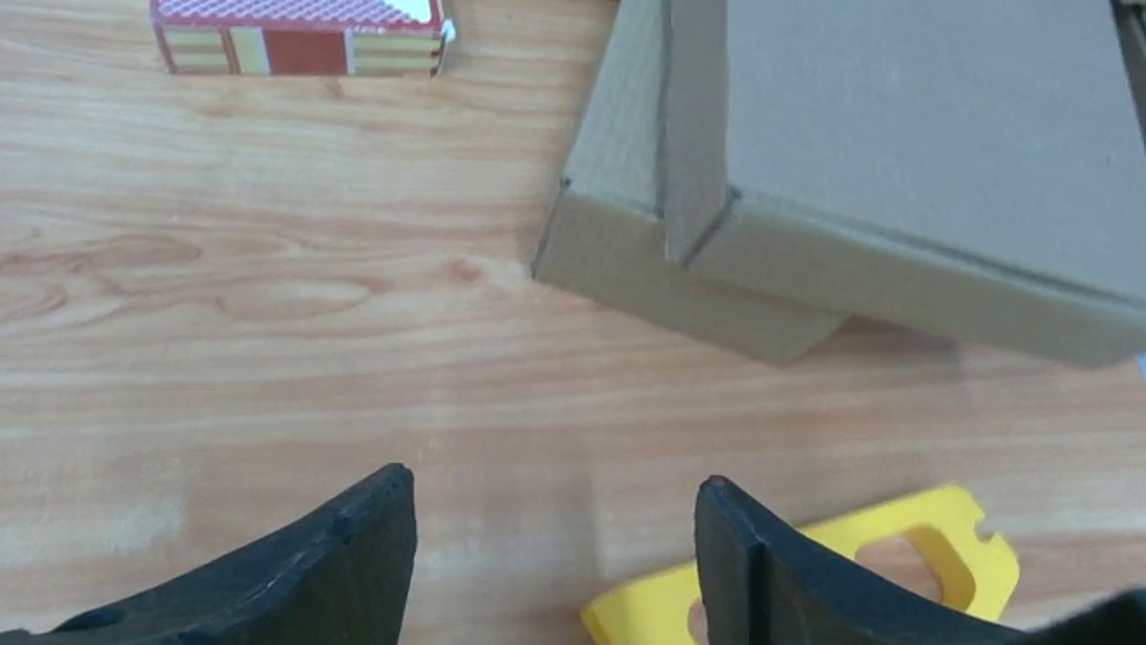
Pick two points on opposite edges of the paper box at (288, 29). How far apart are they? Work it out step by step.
True span ~ 9.3 cm
Endpoints: (155, 29), (451, 29)
Apparent span = 451 - 155 = 296 px
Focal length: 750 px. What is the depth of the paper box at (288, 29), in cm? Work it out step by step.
Depth = focal length * true span / apparent span = 750 * 9.3 / 296 = 23.6 cm
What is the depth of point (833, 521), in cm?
22.0
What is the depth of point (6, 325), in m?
0.204
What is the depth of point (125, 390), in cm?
20.5
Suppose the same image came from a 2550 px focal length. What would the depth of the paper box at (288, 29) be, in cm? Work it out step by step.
Depth = focal length * true span / apparent span = 2550 * 9.3 / 296 = 80.1 cm
